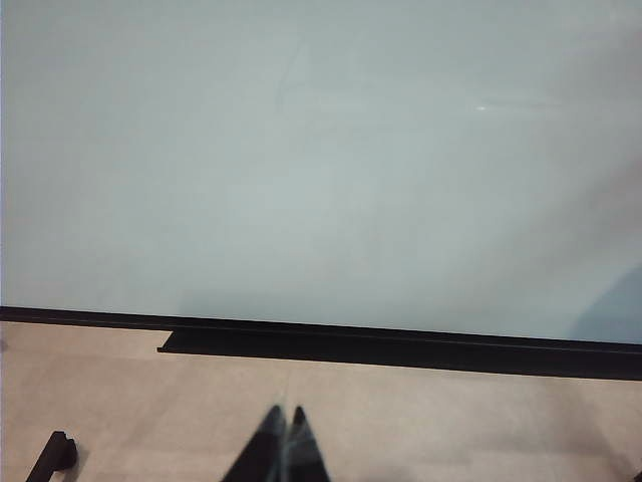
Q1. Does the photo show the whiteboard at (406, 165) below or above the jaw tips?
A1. Above

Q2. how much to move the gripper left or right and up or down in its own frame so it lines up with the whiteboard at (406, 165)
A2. 8.5 centimetres to the right and 7.8 centimetres down

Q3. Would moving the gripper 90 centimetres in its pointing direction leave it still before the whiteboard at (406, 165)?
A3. Nope

